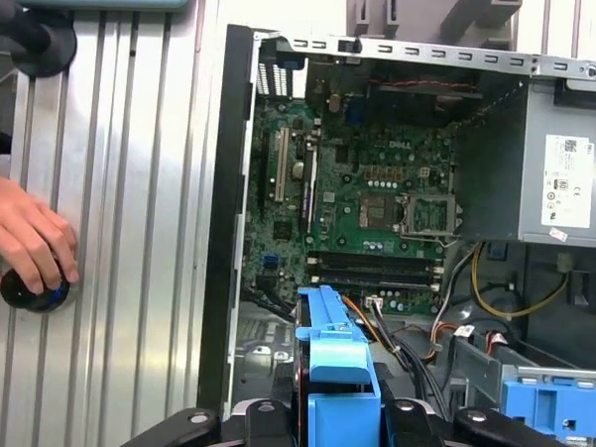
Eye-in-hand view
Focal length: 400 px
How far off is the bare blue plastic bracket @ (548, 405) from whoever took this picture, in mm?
Roughly 318 mm
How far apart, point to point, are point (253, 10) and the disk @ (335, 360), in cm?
Roughly 49.2 cm
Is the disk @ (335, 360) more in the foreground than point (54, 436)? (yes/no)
Yes
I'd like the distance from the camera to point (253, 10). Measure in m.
Roughly 0.496 m
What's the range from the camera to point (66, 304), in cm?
Roughly 48.1 cm
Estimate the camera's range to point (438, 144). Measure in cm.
Roughly 47.5 cm
